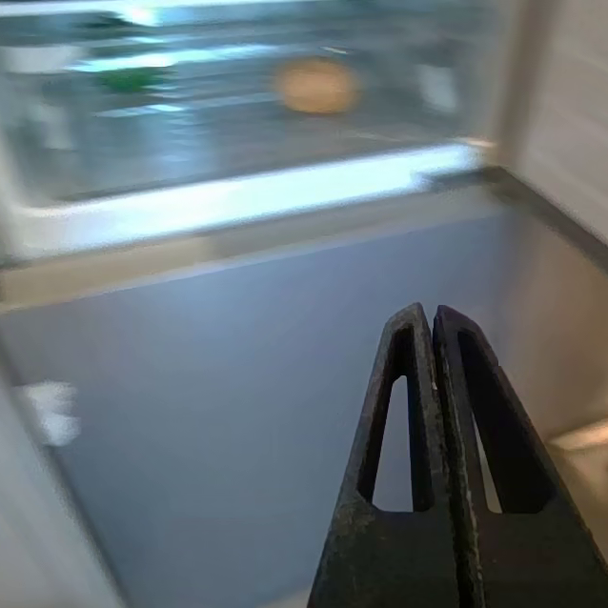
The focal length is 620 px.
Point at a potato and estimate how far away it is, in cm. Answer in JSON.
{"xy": [317, 85], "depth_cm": 62.6}
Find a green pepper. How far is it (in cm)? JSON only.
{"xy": [133, 80], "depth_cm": 54.8}
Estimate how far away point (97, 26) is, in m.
0.511
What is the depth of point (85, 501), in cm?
75.0
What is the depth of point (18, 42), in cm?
48.8
